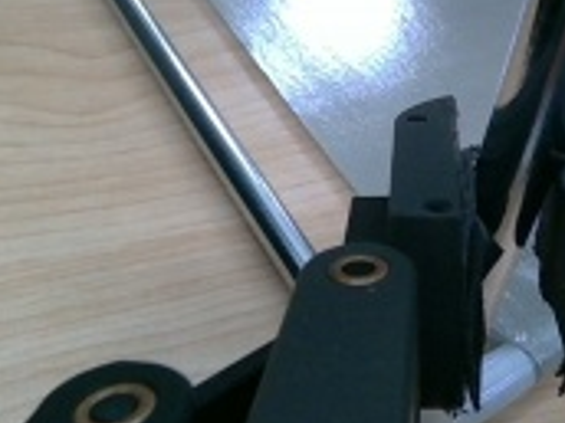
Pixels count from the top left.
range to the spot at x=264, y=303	17.4 cm
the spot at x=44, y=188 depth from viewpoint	19.5 cm
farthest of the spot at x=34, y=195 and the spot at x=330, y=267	the spot at x=34, y=195
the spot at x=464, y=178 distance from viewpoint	8.9 cm
